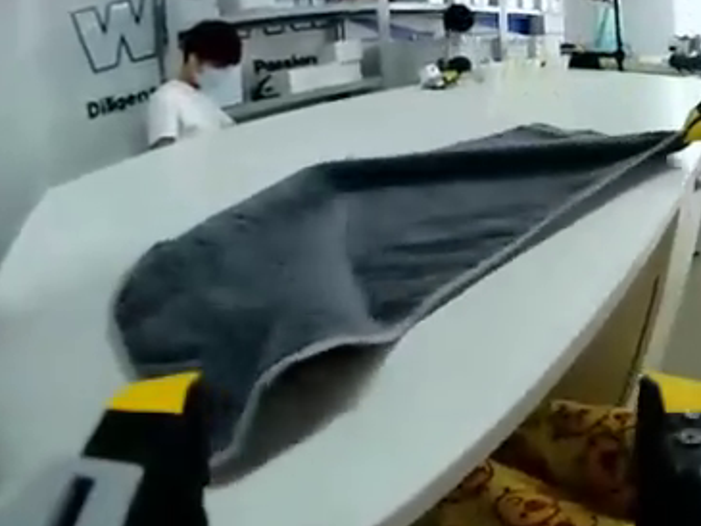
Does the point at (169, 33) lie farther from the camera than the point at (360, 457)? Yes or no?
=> yes
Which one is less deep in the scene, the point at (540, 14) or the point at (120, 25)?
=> the point at (120, 25)
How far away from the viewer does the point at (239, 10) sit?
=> 7.3 ft
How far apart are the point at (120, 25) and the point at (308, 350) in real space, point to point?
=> 11.2 ft
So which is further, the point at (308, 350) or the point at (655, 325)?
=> the point at (655, 325)
